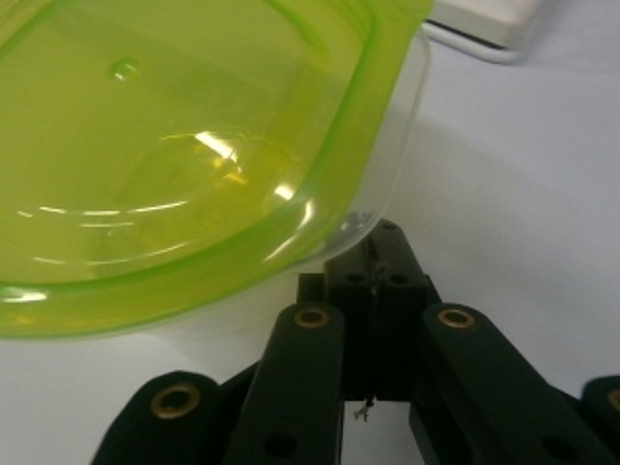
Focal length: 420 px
[request] distance camera the green lid at [148, 163]
(Unit: m) Roughly is fine. Just the number.
[reply] 0.13
[request] distance camera point [76, 227]
(Unit: m) Roughly is fine. Just the number.
[reply] 0.12
[request] distance camera point [115, 47]
(Unit: m) Roughly is fine. Just the number.
[reply] 0.17
